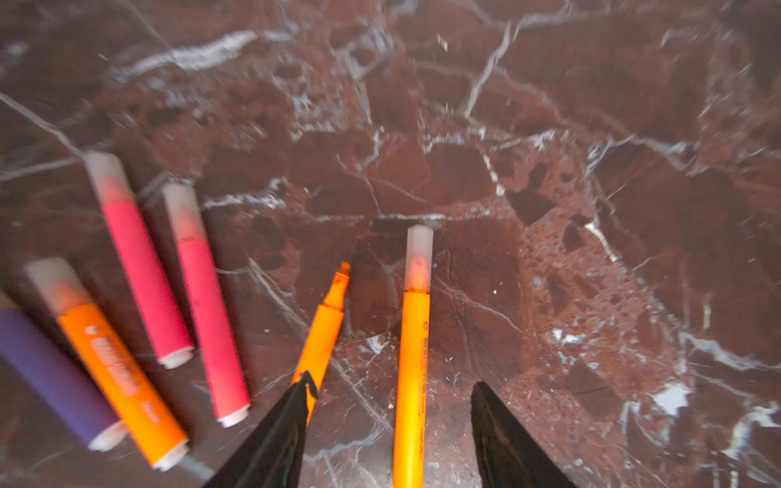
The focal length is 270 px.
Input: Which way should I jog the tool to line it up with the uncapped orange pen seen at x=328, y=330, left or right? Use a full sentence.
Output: Aligning the TCP with the uncapped orange pen seen at x=328, y=330 requires a shift to the left.
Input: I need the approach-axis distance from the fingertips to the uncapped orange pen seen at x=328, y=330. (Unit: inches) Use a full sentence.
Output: Looking down the gripper's axis, the fingertips are behind the uncapped orange pen seen at x=328, y=330 by 2.1 inches.
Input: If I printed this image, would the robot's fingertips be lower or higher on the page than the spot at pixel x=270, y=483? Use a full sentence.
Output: The robot's fingertips are higher in the image.
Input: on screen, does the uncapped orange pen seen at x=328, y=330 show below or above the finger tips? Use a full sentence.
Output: In the image, the uncapped orange pen seen at x=328, y=330 is above the finger tips.
